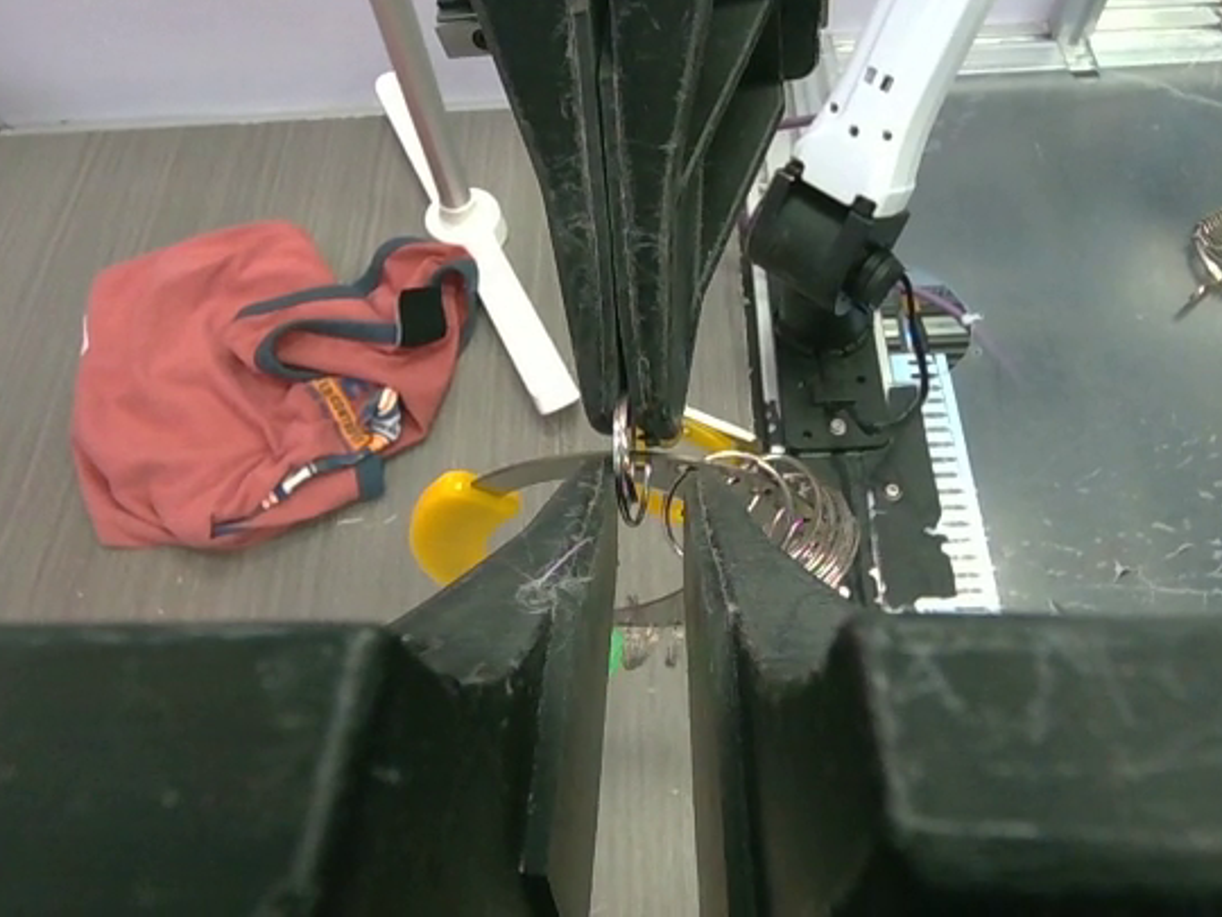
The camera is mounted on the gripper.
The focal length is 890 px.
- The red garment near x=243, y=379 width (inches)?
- 10.2 inches, roughly.
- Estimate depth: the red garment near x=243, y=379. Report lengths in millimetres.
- Approximately 588 millimetres.
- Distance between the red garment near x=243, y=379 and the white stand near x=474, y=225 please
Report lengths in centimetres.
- Best guess: 19.3 centimetres.
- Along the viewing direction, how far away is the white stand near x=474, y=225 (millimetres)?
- Approximately 657 millimetres.
